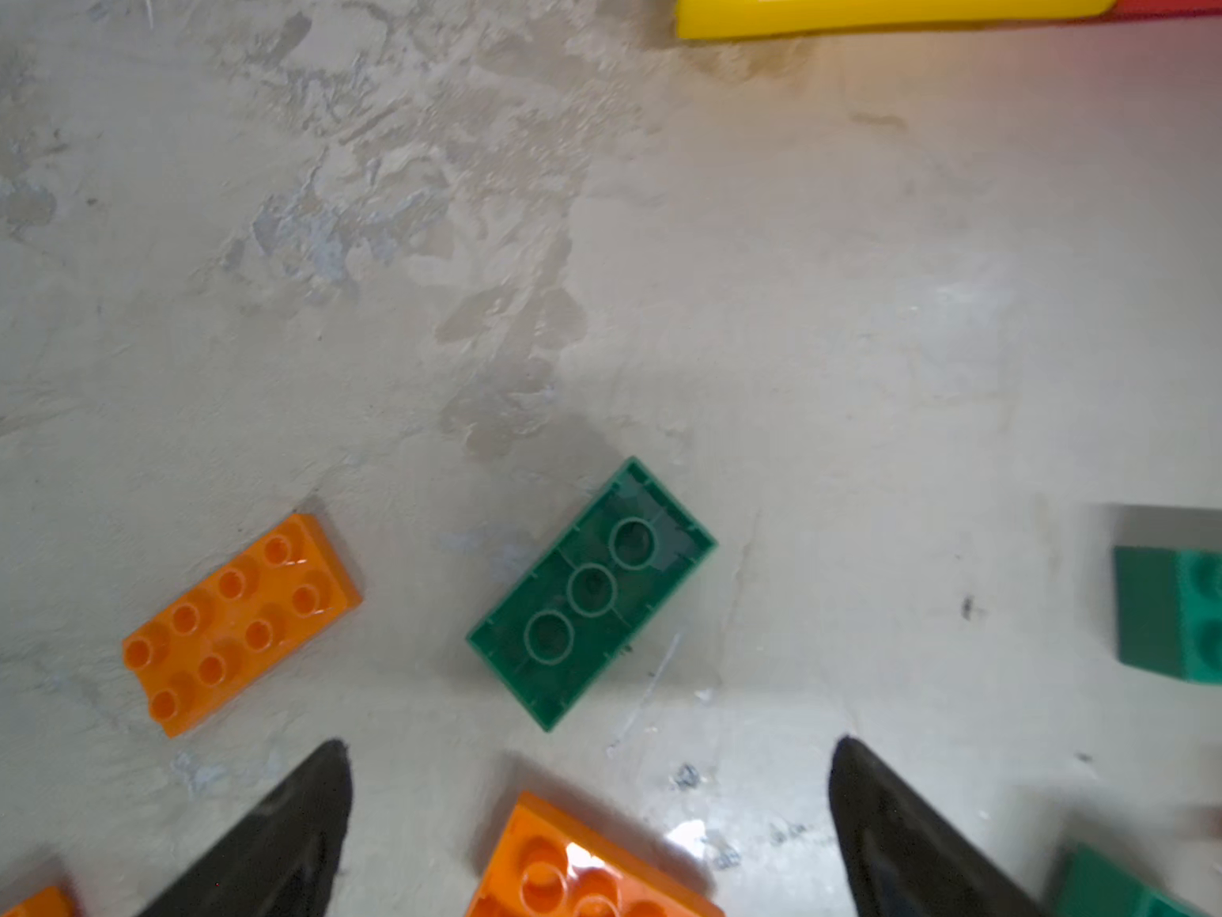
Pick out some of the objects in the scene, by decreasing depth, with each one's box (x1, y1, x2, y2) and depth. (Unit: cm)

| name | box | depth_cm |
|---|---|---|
| orange toy brick | [123, 513, 361, 737] | 15.7 |
| green toy brick | [467, 458, 716, 731] | 14.5 |

